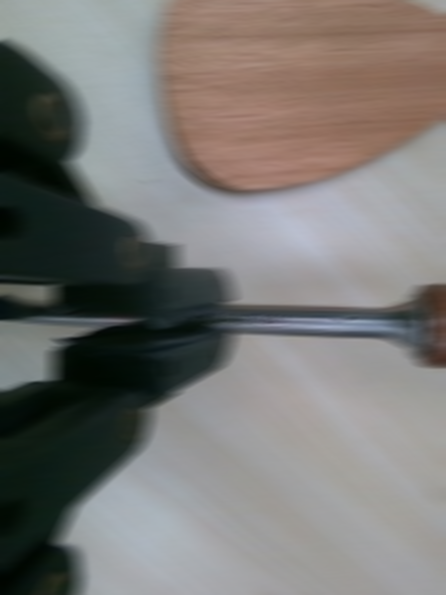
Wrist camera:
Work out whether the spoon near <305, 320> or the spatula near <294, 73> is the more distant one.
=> the spatula
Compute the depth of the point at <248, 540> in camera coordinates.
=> 0.166 meters
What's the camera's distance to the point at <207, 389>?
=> 0.155 meters
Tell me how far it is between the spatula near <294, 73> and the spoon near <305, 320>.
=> 0.095 meters
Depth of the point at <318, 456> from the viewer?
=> 0.165 meters
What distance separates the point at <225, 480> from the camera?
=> 0.161 meters
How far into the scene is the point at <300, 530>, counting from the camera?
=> 0.169 meters
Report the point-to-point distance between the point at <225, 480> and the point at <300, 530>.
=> 0.039 meters
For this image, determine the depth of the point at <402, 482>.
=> 0.172 meters
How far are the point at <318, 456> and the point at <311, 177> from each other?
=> 0.109 meters
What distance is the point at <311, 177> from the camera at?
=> 0.142 meters
